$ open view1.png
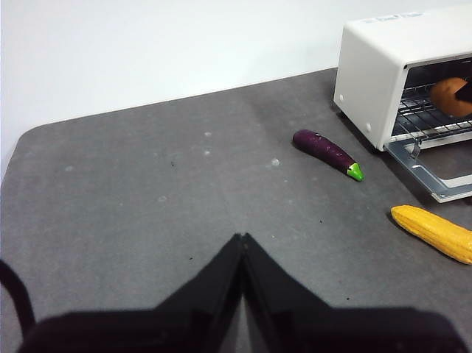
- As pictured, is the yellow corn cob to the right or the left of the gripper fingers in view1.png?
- right
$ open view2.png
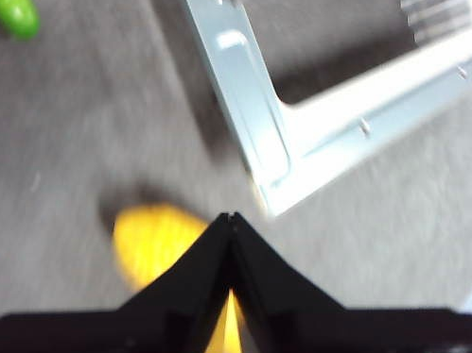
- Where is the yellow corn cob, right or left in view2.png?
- left
